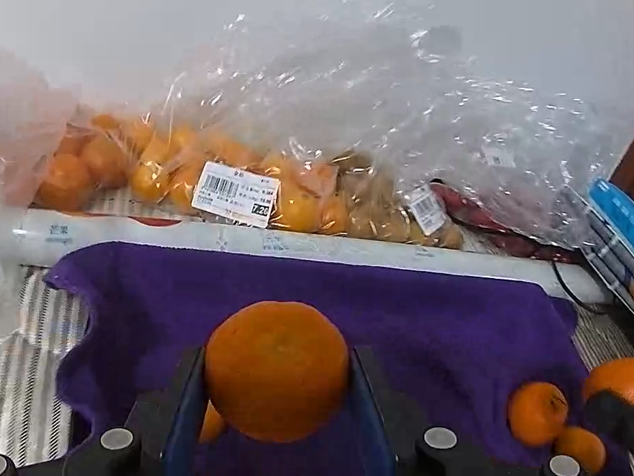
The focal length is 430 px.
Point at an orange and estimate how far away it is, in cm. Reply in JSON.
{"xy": [277, 360], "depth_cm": 10.5}
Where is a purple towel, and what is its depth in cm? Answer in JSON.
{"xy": [459, 344], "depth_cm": 27.5}
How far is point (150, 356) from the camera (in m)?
0.218
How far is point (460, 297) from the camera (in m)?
0.286
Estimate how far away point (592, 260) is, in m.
0.350
